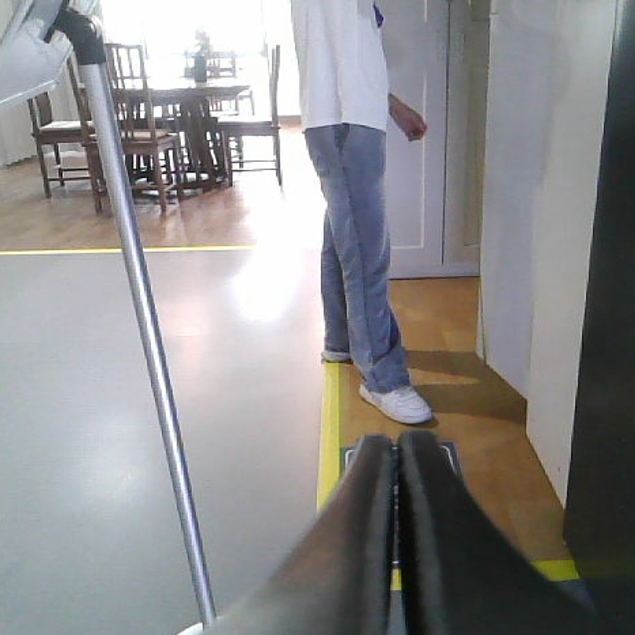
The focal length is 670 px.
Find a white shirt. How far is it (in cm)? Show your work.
Location: (337, 40)
Opposite edges: (299, 68), (383, 61)
Size in the image = √((383 − 299)² + (68 − 61)²) = 84 px
Physical size ≈ 21.7 cm
Depth = focal length × physical size / size in the image = 670 × 21.7 / 84 = 173.1 cm
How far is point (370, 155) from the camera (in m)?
1.794
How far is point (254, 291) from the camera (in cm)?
296.9
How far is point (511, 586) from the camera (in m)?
0.068
